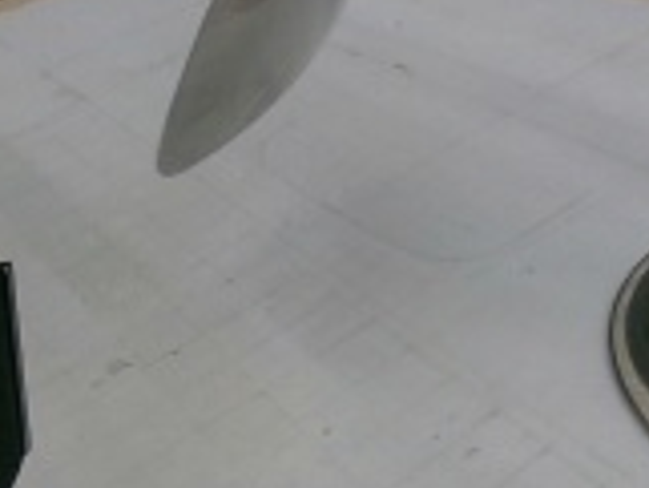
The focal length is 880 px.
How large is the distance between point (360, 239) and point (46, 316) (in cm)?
12.6

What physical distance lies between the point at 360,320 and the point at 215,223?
93mm

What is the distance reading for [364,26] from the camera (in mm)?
507

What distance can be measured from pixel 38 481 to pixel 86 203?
0.161 metres

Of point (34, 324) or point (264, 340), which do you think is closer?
point (264, 340)

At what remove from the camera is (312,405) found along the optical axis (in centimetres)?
27.8

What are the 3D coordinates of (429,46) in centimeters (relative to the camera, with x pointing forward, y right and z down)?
(47.5, 5.4, -10.4)

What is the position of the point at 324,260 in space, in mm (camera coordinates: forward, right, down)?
(337, -1, 6)

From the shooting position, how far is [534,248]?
0.325 m

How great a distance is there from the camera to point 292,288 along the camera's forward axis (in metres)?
0.327

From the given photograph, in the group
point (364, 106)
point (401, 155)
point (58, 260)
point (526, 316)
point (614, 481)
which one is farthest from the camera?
point (364, 106)

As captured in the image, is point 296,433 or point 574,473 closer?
point 574,473

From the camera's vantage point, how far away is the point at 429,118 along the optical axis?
1.352 feet

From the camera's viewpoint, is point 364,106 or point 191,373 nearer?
point 191,373

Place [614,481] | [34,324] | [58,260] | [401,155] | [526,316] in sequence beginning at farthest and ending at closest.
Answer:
[401,155] > [58,260] > [34,324] > [526,316] > [614,481]

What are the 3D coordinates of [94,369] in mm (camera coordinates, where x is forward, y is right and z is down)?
(307, -82, 45)

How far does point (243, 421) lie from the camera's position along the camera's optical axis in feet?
0.907

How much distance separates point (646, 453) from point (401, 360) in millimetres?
79

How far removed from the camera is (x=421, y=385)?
277 millimetres

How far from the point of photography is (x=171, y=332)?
1.036 feet

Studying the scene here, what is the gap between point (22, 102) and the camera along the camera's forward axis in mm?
499

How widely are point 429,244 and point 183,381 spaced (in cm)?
10.7

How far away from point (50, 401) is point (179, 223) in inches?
4.14
